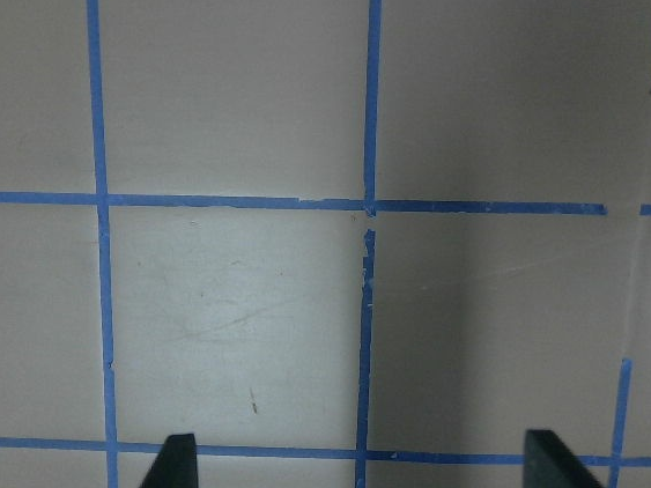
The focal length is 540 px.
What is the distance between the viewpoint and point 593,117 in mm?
461

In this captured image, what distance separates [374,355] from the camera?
49.5cm

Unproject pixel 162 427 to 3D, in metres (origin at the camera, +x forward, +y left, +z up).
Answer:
(0.508, 0.156, -0.175)

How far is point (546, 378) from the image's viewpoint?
19.53 inches

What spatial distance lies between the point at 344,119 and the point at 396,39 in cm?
7.8

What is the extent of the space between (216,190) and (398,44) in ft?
0.653

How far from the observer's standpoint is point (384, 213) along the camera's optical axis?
47.5 cm

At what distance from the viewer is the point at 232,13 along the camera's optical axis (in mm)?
452

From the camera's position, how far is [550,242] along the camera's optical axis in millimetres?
477

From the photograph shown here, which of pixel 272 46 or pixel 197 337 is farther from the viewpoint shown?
pixel 197 337

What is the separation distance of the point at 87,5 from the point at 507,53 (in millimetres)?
356

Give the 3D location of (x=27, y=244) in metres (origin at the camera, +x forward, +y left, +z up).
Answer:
(0.483, 0.271, -0.001)

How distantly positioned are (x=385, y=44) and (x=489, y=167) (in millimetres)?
137

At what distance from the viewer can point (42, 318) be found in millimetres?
493

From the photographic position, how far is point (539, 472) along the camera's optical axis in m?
0.135

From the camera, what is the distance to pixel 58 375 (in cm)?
50.1

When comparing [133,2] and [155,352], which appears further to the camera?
[155,352]

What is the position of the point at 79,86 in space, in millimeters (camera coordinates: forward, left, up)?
(462, 213, 137)

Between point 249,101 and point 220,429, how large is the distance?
12.02 inches

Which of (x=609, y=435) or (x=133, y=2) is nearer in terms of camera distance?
(x=133, y=2)

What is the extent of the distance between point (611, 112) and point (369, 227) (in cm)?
22.6
